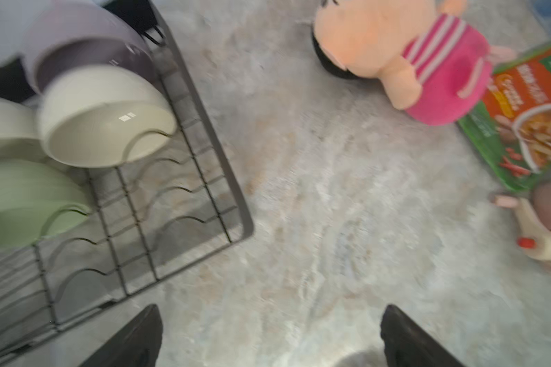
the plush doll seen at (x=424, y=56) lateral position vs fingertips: right: 6 inches
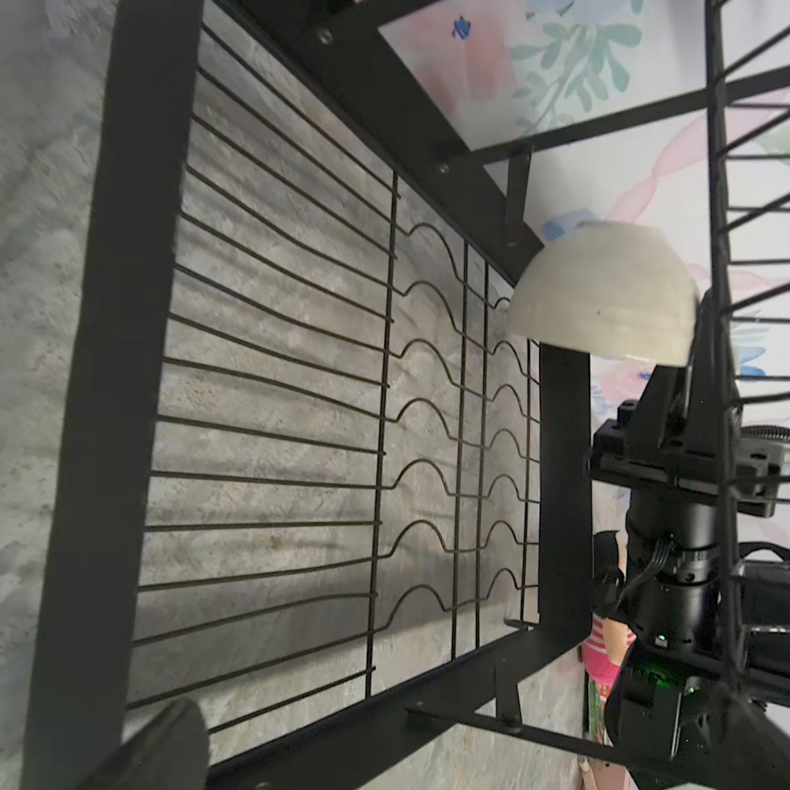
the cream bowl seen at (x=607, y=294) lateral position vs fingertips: right: 3 inches
